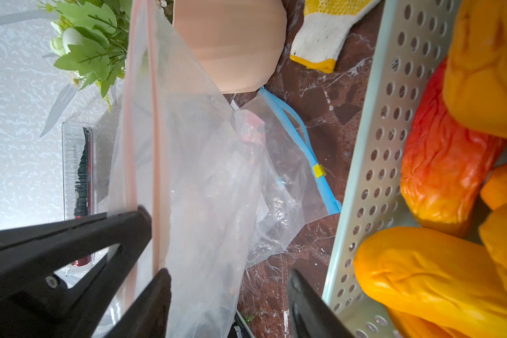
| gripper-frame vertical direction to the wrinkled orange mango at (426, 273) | down |
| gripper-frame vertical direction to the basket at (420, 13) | up |
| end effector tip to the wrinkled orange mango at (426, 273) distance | 13.0 cm |
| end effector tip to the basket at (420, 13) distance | 20.1 cm |
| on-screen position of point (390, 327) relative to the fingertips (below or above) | below |
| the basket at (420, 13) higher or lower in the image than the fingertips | higher |
